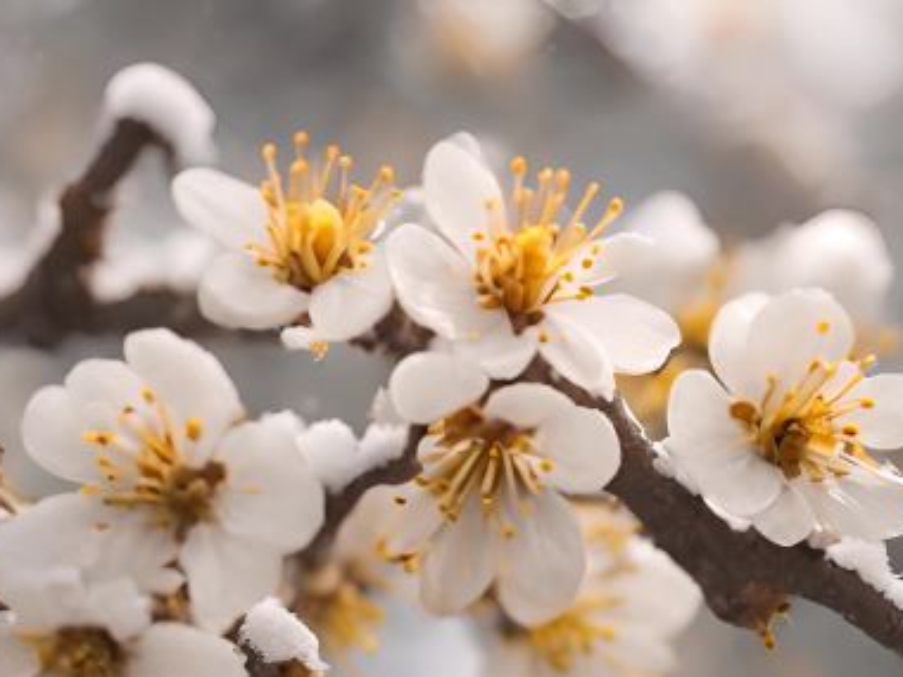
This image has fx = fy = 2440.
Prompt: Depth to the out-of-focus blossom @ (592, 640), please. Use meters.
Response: 0.238 m

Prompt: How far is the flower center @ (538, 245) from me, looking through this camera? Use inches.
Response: 7.8 in

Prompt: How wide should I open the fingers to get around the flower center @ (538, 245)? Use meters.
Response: 0.012 m

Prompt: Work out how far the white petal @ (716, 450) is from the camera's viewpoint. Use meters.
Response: 0.194 m

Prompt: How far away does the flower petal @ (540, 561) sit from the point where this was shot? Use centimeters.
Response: 19.2 cm

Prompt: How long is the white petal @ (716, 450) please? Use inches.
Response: 0.5 in

